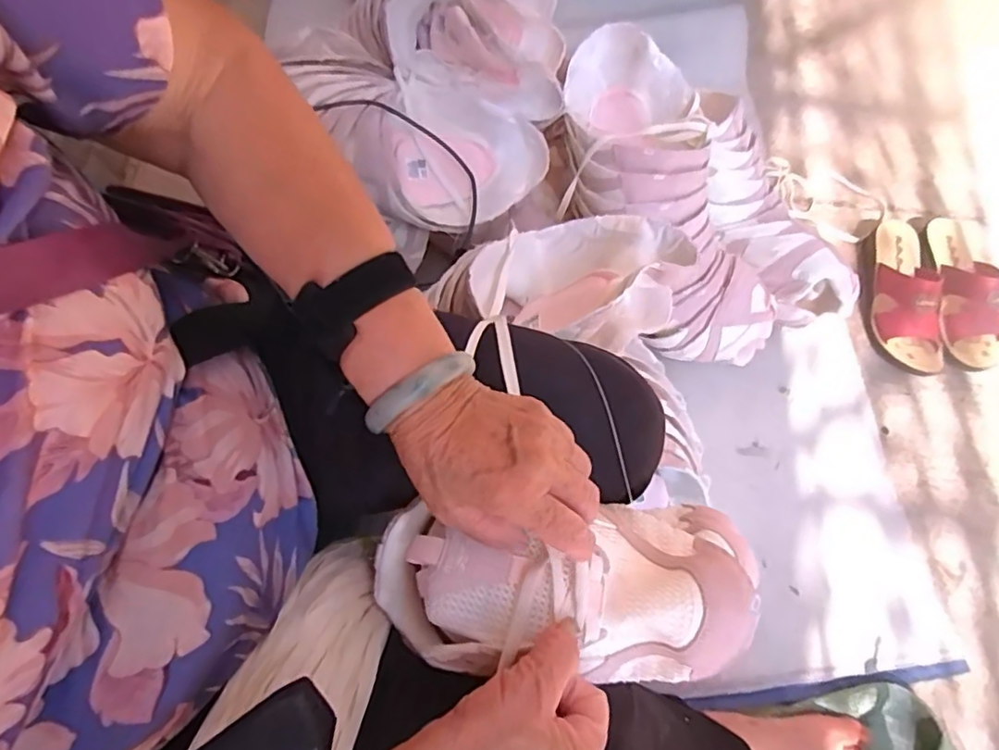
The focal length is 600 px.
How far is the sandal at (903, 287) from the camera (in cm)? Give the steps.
Opposite edges: (901, 220), (906, 369)
Real size ≈ 20.4 cm
Size in the image = √((906 - 901)² + (369 - 220)²) = 149 px
Depth = focal length × real size / size in the image = 600 × 20.4 / 149 = 82.1 cm
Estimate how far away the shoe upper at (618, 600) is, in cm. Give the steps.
Opposite edges: (374, 592), (757, 592)
Real size ≈ 22.8 cm
Size in the image = 757 - 374 = 383 px
Depth = focal length × real size / size in the image = 600 × 22.8 / 383 = 35.7 cm
